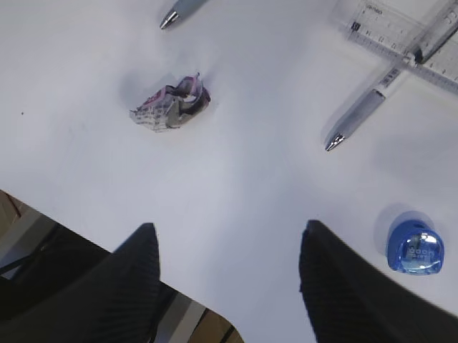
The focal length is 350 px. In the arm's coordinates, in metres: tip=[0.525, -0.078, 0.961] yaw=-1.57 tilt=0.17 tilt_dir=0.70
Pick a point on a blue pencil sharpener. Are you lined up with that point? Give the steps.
Blue pencil sharpener: pixel (416, 246)
Spot straight below the gripper: (244, 129)
Error right in the image ≈ 0.131 m
Error up in the image ≈ -0.081 m
Image right, in the arm's axes = (cos(yaw), sin(yaw)) = (cos(-1.57), sin(-1.57)) = (0.001, -1.000)
Image up, in the arm's axes = (-sin(yaw), cos(yaw)) = (1.000, 0.001)
Move = error right * image right + error up * image up = 0.131 * (0.001, -1.000) + (-0.081) * (1.000, 0.001) = (-0.081, -0.131) m
New position = tip + move = (0.525, -0.078) + (-0.081, -0.131) = (0.444, -0.209) m
Distance to move = sqrt((-0.081)^2 + (-0.131)^2) = 0.154 m
Lined up (within 0.02 m)? 0.154 >= 0.02, so no
